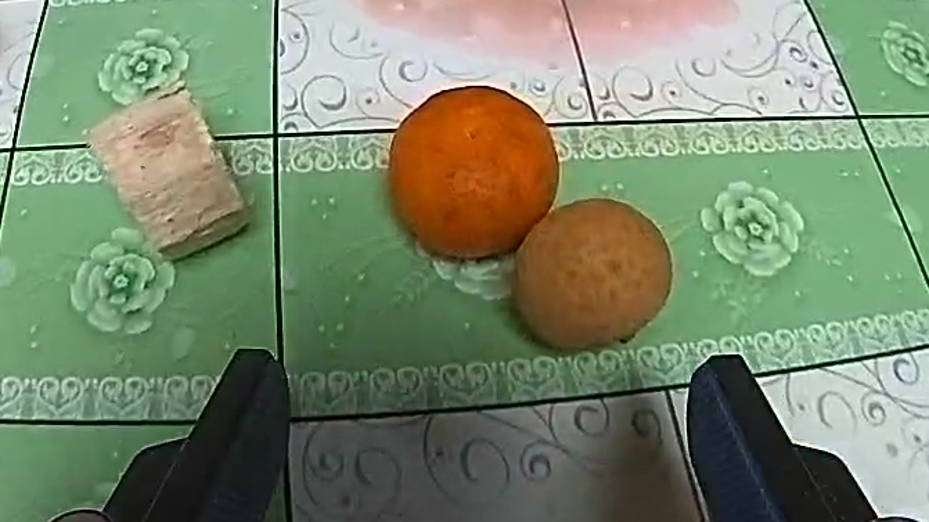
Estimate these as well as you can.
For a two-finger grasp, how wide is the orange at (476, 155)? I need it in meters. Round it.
0.03 metres.

